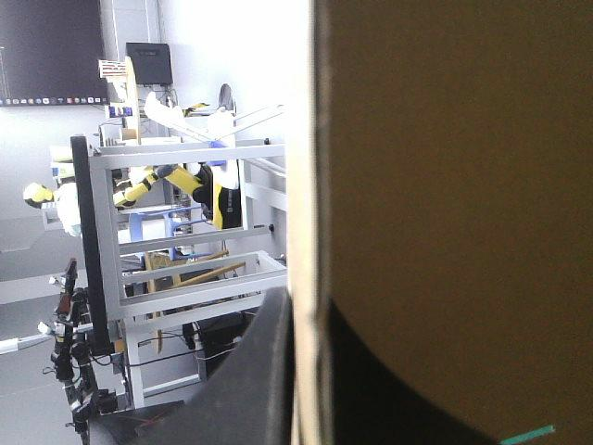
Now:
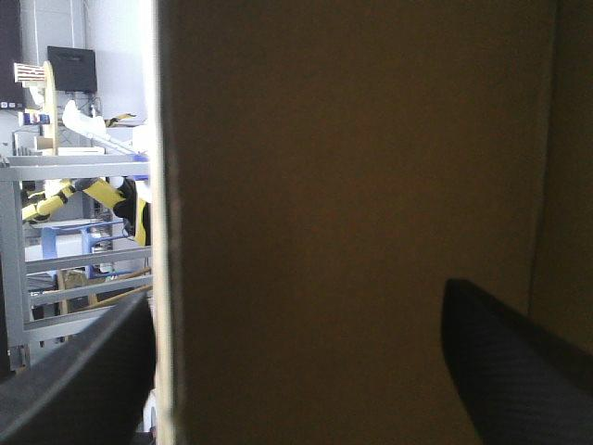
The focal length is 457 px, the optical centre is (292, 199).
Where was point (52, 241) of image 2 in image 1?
[138, 226]
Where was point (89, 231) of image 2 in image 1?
[171, 216]
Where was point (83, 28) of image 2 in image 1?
[158, 23]
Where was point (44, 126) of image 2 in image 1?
[127, 118]
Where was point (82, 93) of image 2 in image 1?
[158, 85]
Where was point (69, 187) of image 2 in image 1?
[152, 175]
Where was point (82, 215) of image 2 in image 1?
[164, 201]
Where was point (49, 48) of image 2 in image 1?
[128, 44]
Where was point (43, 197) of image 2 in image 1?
[129, 184]
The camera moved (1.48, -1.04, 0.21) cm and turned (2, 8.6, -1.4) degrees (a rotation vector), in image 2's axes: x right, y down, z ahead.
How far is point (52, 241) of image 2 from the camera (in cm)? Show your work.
Same point in image 1: (138, 226)
Lens distortion: small
Without the rotation = (138, 226) rotated by (-2, -8.6, 1.4) degrees = (55, 239)
Shift in x = 55 - 52 = 3 px, too small to triangulate
Depth ≈ 343.0 cm
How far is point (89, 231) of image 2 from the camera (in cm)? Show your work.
Same point in image 1: (171, 216)
Lens distortion: small
Without the rotation = (171, 216) rotated by (-2, -8.6, 1.4) degrees = (93, 229)
Shift in x = 93 - 89 = 4 px, too small to triangulate
Depth ≈ 357.6 cm
